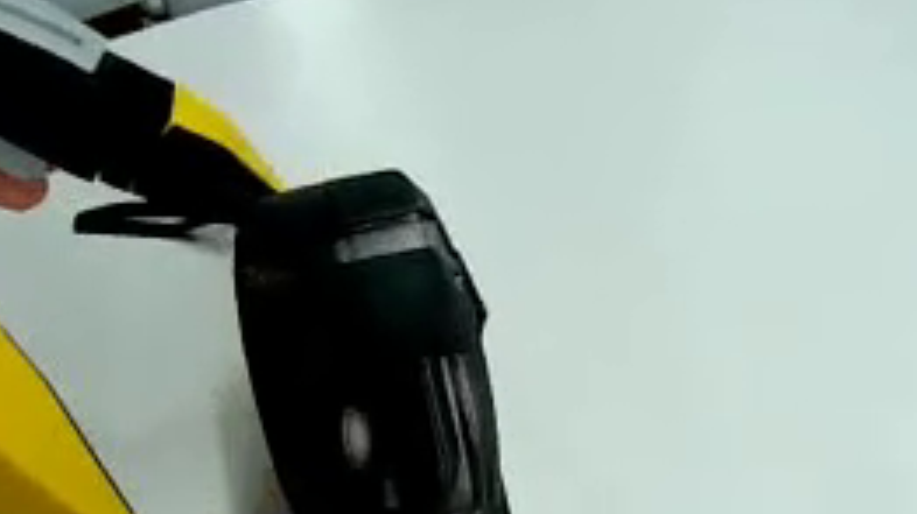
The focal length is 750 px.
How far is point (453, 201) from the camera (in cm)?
28.7
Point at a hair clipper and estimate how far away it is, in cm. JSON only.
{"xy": [379, 431], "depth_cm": 13.3}
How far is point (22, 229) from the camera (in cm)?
32.2
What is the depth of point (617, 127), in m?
0.318
